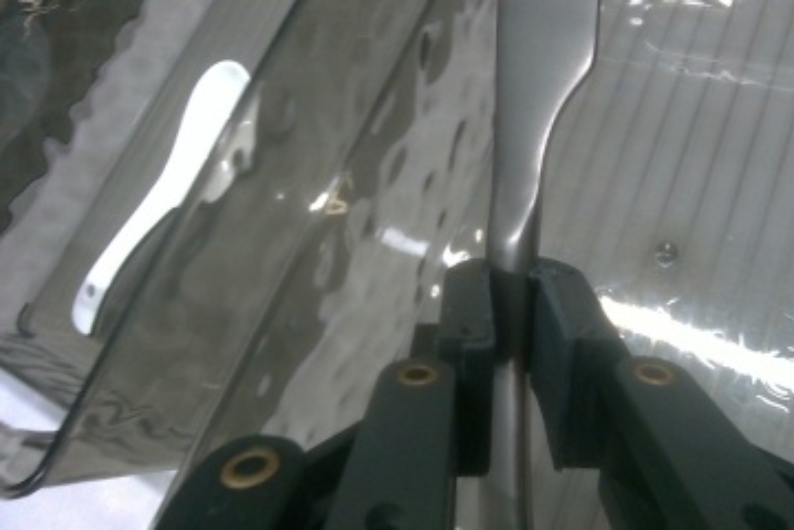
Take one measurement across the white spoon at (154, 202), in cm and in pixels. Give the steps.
Physical size ~ 13.4 cm
Edges: (80, 332), (235, 62)
Size in pixels = sqrt((235 - 80)**2 + (332 - 62)**2) = 311 px
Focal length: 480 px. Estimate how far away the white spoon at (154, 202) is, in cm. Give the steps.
Distance = focal length * physical size / size in pixels = 480 * 13.4 / 311 = 20.7 cm
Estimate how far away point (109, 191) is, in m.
0.238
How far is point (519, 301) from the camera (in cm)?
8.9
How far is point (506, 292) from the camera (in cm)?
8.9
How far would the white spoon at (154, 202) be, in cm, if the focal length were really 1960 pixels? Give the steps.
Distance = focal length * physical size / size in pixels = 1960 * 13.4 / 311 = 84.5 cm
